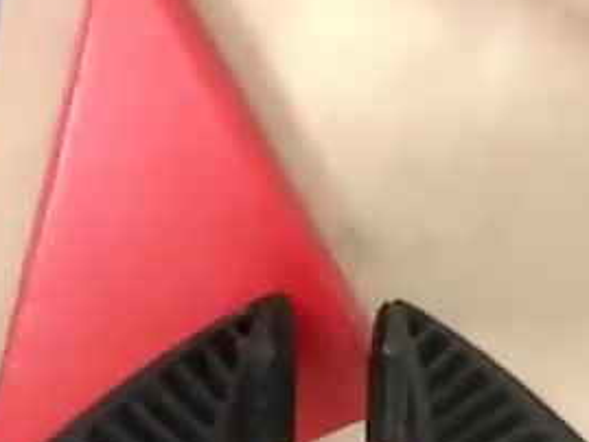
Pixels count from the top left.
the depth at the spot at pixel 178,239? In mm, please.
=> The distance from the camera to the spot at pixel 178,239 is 128 millimetres.
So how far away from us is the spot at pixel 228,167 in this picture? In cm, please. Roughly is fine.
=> From the viewpoint of this photo, the spot at pixel 228,167 is 12 centimetres away.
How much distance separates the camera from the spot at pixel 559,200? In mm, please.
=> Seen from the camera, the spot at pixel 559,200 lies at a depth of 126 millimetres.
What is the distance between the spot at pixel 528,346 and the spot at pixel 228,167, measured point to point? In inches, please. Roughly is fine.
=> The straight-line distance between the spot at pixel 528,346 and the spot at pixel 228,167 is 2 inches.
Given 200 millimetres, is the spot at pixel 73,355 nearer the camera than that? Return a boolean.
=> True
